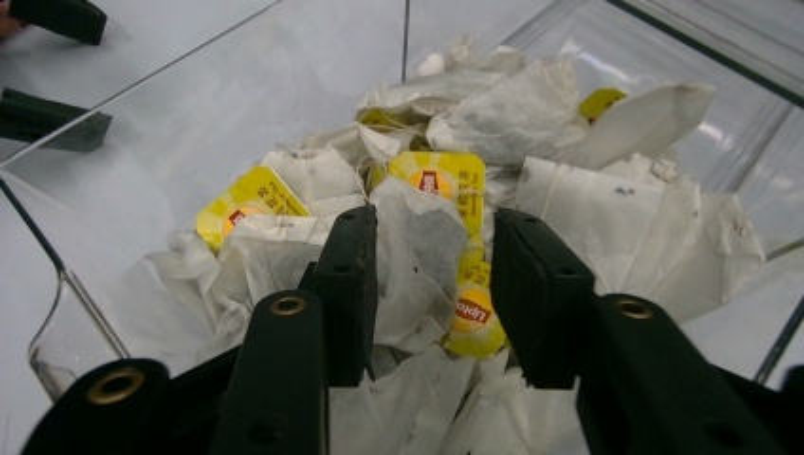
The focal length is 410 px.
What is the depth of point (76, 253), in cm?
18.6
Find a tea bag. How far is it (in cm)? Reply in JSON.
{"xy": [420, 230], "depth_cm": 10.7}
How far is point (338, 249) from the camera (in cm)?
8.1
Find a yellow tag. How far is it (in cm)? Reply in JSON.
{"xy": [258, 194], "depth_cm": 13.2}
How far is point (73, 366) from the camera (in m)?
0.164
